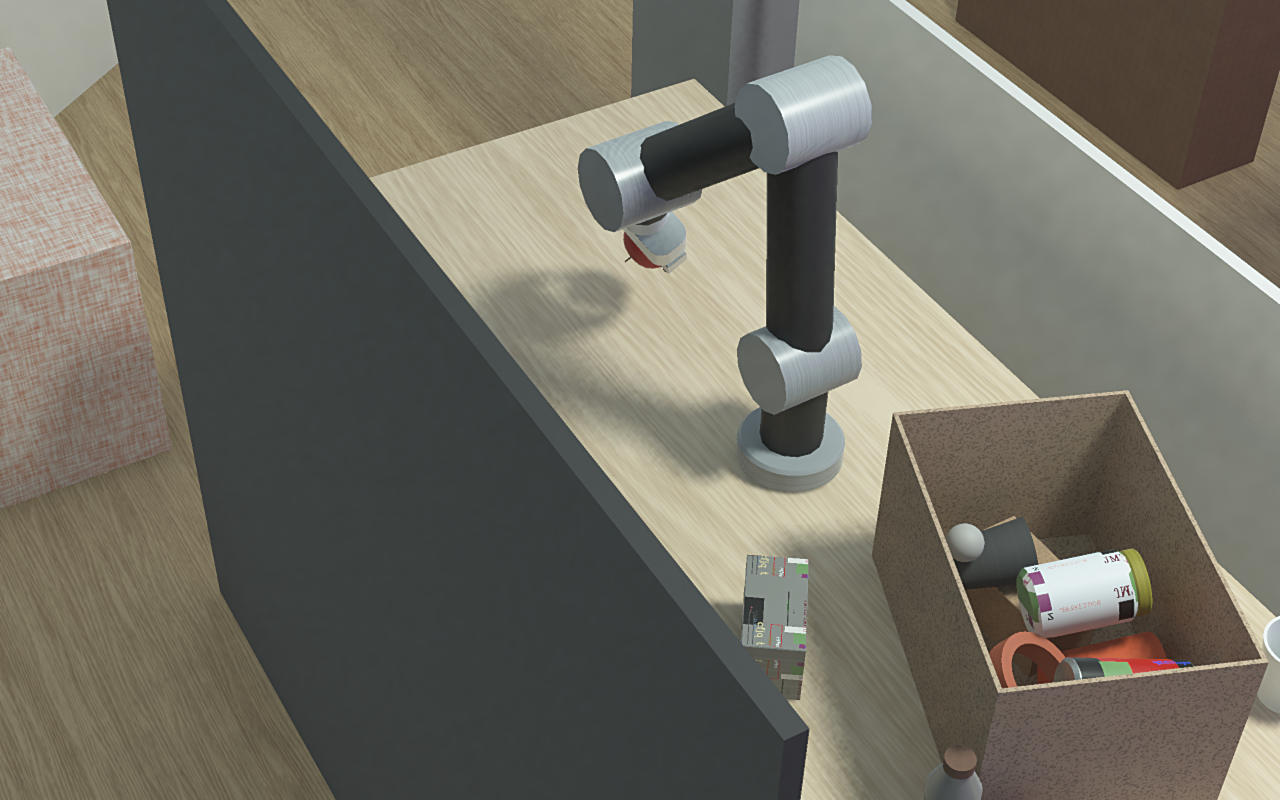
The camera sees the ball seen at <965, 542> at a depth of 6.4ft.
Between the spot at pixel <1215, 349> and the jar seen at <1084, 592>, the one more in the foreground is the jar seen at <1084, 592>.
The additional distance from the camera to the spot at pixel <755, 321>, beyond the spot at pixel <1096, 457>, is 1.2ft.
